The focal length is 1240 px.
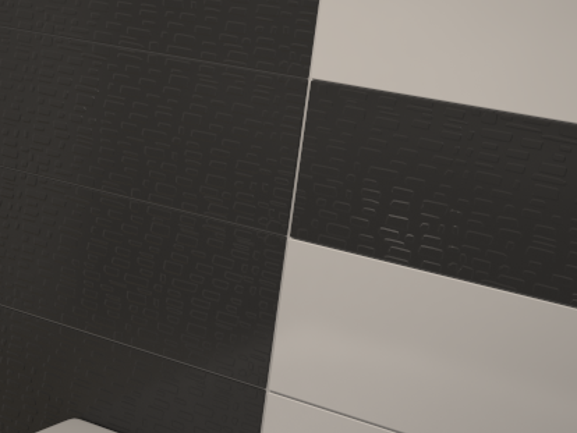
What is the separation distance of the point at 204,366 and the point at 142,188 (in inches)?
13.7

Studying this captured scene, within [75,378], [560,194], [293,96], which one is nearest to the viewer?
[560,194]

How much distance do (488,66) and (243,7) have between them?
1.51ft

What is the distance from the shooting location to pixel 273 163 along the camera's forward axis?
85.7 inches

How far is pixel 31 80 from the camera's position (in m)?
2.40

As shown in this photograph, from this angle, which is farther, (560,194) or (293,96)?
(293,96)

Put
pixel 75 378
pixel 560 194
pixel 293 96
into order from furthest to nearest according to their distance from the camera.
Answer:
1. pixel 75 378
2. pixel 293 96
3. pixel 560 194

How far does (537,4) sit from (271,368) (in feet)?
2.59

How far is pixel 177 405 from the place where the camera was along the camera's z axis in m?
2.32

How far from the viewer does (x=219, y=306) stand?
2261 mm

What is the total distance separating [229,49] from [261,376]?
59cm

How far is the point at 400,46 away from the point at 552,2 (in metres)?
0.26

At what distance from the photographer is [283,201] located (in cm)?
218

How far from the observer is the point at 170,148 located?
227 cm

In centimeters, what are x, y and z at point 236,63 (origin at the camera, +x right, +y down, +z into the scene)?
(-9, -27, 219)

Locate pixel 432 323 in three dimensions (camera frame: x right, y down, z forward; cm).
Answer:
(24, 17, 208)

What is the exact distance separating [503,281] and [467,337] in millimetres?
113

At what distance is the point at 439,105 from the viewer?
2.03 m

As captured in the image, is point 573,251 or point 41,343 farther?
point 41,343

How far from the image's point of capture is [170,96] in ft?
7.41

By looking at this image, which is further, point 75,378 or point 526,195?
point 75,378

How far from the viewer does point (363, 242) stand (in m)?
2.12

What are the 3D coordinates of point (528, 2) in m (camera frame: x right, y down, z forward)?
(0.38, -0.34, 1.94)
